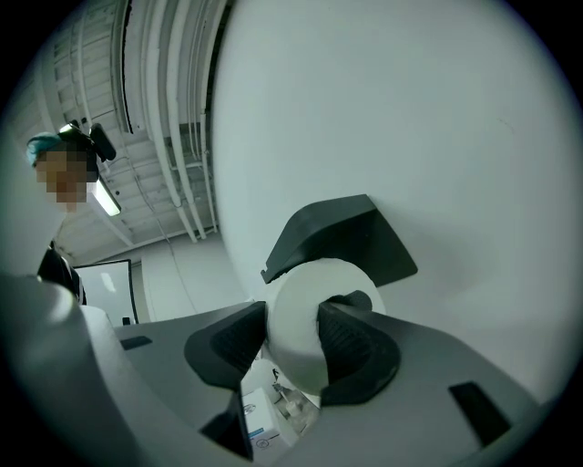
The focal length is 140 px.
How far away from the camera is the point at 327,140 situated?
0.507 ft

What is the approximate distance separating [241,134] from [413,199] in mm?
496

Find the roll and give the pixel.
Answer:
[305,333]

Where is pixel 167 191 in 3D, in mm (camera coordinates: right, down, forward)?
(-1746, -560, 1499)

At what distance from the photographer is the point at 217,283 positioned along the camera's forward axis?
183.8cm

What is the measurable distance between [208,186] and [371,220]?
179.7cm

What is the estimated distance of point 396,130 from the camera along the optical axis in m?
0.09

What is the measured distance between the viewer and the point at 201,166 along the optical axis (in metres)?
1.31

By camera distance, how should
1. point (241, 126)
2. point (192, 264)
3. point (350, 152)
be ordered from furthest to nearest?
1. point (192, 264)
2. point (241, 126)
3. point (350, 152)

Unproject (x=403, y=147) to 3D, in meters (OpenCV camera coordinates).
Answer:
(0.098, -0.075, 0.091)

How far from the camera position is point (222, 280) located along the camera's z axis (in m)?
1.89

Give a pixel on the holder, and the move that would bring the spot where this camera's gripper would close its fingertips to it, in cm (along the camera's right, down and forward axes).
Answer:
[342,239], offset (7.4, -4.3, 6.8)

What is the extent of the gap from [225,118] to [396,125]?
0.78 m

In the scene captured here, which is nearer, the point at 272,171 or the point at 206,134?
the point at 272,171

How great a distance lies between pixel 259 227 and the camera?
0.45 m

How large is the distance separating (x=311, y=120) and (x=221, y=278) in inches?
87.49

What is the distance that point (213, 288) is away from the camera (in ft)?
5.83

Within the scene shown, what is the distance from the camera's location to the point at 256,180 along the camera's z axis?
37.0cm

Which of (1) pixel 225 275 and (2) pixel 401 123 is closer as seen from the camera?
(2) pixel 401 123
